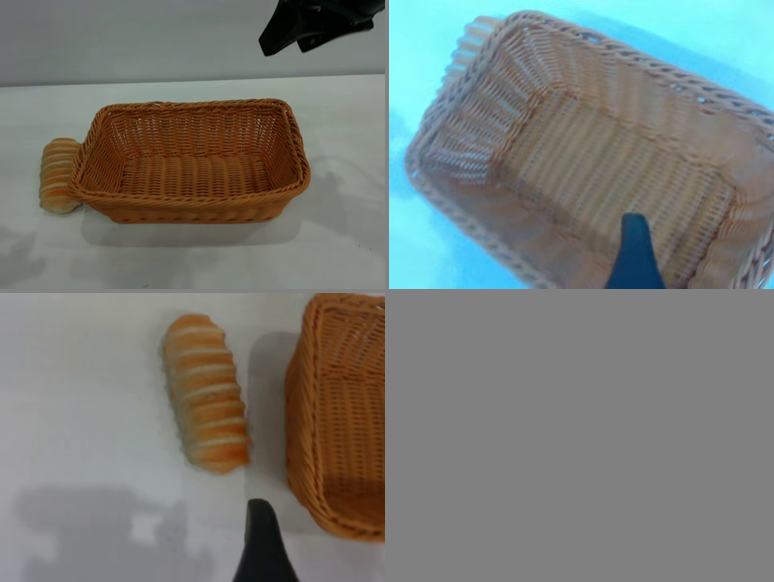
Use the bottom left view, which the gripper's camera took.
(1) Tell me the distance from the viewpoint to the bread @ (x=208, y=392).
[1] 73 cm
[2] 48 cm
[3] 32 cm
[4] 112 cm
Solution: 3
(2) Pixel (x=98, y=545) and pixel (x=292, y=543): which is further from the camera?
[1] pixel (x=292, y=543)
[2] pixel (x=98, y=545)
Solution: 1
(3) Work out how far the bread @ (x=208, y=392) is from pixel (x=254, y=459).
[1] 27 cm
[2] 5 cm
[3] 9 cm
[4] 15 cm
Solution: 3
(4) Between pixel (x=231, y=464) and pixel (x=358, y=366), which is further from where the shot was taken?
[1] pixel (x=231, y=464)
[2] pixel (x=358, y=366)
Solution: 2
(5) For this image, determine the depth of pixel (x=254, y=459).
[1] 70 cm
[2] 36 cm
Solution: 2
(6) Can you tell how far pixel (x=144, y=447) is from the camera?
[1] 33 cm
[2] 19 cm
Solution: 1
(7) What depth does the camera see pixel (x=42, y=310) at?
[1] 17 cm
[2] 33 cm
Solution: 2
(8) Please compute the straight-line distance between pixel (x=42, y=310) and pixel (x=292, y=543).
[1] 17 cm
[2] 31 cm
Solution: 2
